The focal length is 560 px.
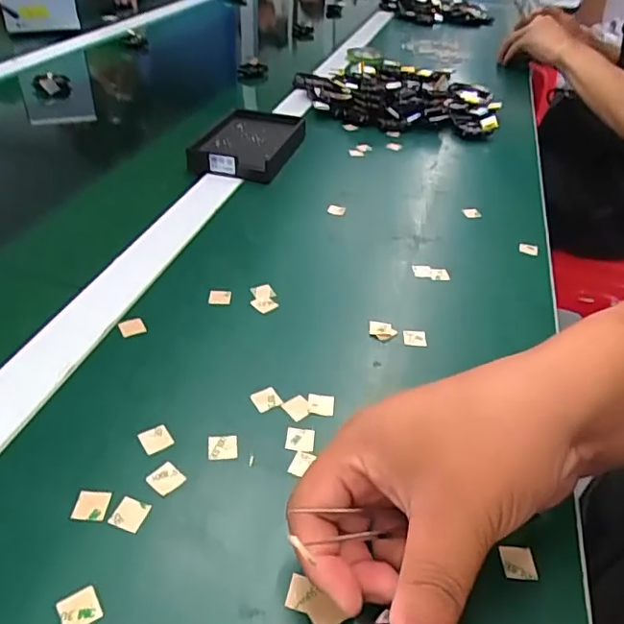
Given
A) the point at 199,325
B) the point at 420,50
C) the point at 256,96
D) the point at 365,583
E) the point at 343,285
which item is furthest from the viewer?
the point at 256,96

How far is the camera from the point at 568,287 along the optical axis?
43.22 inches

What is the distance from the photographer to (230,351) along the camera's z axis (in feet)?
1.202

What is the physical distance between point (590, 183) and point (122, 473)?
93.0 cm

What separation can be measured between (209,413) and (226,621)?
4.55 inches

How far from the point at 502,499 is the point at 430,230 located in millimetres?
337

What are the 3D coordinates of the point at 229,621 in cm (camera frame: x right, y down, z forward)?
(-3.5, 13.1, 23.6)

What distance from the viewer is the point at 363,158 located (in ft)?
2.069

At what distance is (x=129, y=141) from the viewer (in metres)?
1.462

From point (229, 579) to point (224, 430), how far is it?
3.30 inches

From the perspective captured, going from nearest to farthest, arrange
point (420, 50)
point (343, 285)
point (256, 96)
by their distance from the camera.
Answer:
point (343, 285), point (420, 50), point (256, 96)

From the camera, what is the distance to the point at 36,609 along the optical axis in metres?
0.234

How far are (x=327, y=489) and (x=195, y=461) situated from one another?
0.097 meters

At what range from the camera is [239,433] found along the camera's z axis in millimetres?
313

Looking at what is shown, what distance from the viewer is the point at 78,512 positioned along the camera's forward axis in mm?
270

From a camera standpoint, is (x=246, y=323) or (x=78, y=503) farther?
(x=246, y=323)

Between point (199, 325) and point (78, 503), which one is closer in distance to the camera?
point (78, 503)

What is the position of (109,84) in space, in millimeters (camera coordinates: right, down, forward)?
(-455, -514, 1256)

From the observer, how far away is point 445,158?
0.643m

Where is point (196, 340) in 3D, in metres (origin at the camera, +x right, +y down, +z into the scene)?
(-0.078, 0.019, 0.376)

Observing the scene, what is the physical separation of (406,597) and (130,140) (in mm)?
1461

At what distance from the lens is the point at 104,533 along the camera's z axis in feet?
0.865

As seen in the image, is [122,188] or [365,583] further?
[122,188]
